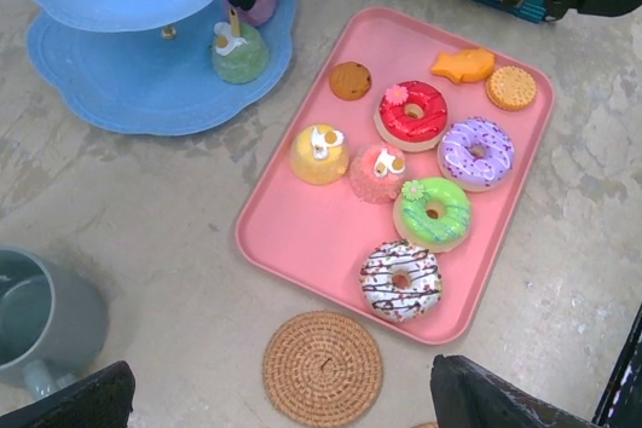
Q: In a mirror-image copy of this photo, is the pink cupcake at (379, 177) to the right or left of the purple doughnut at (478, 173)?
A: right
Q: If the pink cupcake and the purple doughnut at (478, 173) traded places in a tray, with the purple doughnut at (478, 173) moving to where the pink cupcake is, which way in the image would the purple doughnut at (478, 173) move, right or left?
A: left
